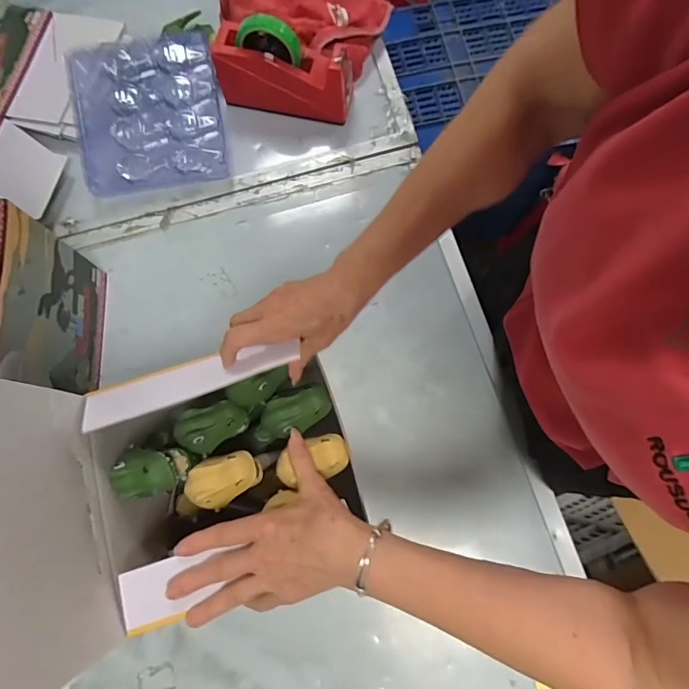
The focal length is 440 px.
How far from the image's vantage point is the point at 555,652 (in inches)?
10.70

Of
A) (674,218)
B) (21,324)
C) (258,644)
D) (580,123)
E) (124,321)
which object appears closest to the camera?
(674,218)

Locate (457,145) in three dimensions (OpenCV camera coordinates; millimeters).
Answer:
(86, -150, 337)

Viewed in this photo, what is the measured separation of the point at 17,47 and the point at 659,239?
962 mm

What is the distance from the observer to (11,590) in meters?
0.286

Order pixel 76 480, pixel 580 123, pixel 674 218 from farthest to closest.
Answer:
pixel 76 480, pixel 580 123, pixel 674 218

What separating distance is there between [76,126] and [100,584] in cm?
65.7

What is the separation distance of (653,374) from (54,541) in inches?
16.29

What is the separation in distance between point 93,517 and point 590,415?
1.305ft

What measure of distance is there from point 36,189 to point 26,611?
0.608 m

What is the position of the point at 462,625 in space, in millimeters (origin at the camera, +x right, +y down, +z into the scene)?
(80, 191, 303)

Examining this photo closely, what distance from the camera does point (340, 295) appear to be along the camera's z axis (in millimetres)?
383

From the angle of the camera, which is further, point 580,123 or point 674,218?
point 580,123

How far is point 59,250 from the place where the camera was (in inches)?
21.93

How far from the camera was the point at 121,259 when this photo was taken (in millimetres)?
667

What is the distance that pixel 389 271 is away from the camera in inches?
14.93

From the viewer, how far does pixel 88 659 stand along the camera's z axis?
1.045 ft

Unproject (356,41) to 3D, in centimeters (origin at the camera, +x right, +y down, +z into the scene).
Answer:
(2.0, -48.3, 70.8)

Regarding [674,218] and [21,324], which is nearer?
[674,218]

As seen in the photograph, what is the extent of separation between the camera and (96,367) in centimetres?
61.7

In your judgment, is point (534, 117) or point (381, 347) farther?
point (381, 347)

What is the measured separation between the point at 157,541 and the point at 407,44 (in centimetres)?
112.7

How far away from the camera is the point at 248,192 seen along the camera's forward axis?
0.694m
